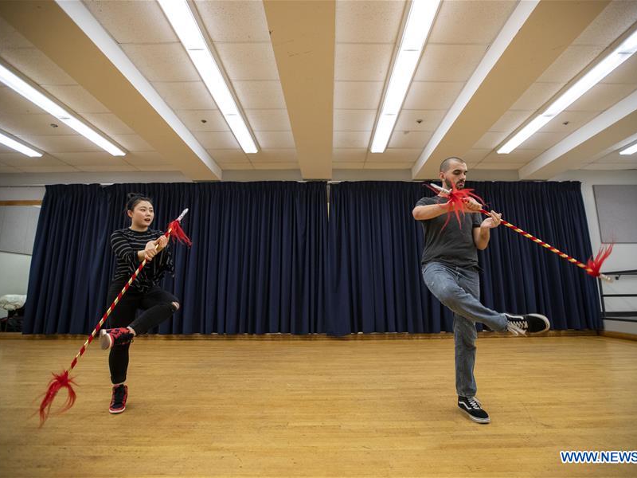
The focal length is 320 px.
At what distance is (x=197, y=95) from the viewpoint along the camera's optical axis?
3855 mm

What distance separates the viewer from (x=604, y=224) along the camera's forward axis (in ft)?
19.3

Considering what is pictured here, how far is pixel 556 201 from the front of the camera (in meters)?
5.92

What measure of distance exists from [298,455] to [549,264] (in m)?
6.10

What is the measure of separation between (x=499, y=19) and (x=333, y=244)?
12.7ft

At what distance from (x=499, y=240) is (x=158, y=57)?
584cm

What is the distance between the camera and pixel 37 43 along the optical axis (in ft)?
9.00

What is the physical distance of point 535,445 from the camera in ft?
4.82

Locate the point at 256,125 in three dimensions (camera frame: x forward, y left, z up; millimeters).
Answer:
(4559, 871, 1614)

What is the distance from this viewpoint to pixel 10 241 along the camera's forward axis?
7569mm

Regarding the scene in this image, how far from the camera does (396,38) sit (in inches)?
116

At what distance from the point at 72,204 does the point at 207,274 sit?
2946mm

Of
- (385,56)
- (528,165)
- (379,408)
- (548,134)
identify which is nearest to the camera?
(379,408)

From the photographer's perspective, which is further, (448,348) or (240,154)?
(240,154)

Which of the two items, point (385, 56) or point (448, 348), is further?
point (448, 348)

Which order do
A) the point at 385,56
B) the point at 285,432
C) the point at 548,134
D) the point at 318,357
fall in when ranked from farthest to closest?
the point at 548,134, the point at 318,357, the point at 385,56, the point at 285,432

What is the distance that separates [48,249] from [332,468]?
678 cm

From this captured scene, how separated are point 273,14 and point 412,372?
3.26 m

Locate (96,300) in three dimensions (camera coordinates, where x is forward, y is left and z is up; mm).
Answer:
(5613, 3820, -1067)

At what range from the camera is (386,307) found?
5487 millimetres

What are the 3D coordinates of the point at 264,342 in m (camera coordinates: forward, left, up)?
(5.06, 0.84, -1.64)

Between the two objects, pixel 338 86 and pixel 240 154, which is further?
pixel 240 154

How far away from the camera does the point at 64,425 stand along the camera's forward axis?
1.84 meters
